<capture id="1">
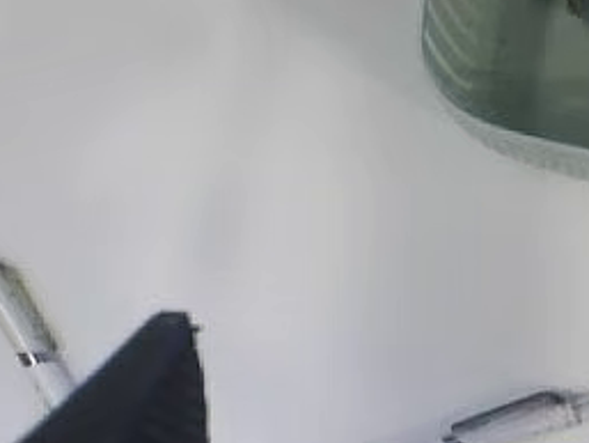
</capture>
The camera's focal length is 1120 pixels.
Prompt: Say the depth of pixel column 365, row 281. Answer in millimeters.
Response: 466 mm

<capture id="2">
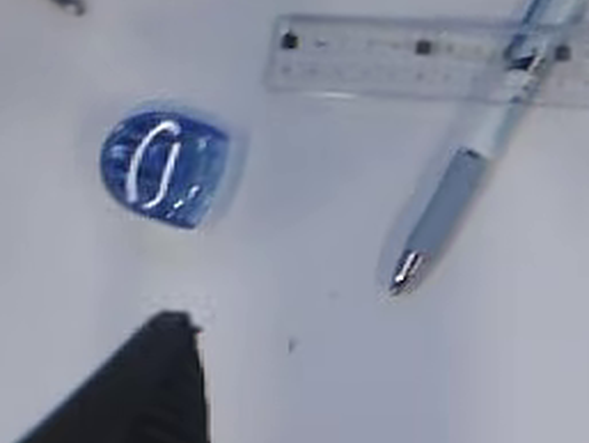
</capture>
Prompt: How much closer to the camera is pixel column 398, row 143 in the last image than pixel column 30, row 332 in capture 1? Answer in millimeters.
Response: 86 mm

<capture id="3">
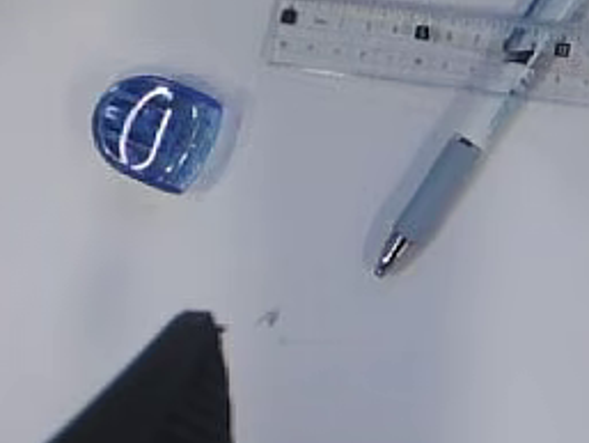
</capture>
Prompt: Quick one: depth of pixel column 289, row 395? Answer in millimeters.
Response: 399 mm

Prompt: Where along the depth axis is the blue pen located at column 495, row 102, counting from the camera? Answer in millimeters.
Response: 382 mm

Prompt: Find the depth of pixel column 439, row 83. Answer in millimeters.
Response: 391 mm

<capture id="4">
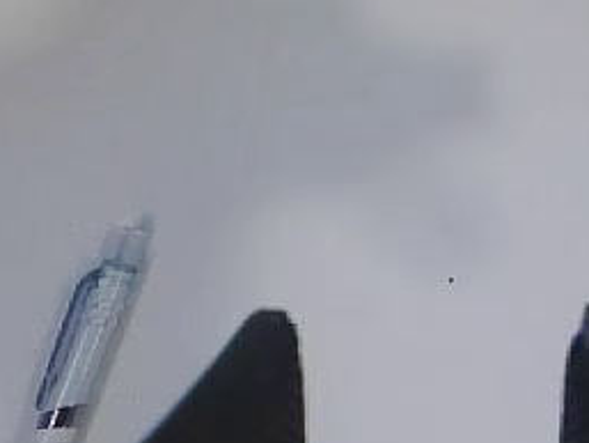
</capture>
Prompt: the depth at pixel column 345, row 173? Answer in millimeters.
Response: 360 mm

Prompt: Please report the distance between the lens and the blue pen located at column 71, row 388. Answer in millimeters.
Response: 357 mm

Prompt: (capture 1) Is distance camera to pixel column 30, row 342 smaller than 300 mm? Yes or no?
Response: no

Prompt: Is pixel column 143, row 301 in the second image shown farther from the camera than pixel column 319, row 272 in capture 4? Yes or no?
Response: yes

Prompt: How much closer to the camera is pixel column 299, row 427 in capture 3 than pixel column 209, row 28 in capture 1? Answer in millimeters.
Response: 103 mm

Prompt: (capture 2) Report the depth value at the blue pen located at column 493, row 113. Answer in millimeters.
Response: 385 mm

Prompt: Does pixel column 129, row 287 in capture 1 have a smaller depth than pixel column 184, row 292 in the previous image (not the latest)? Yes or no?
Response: no

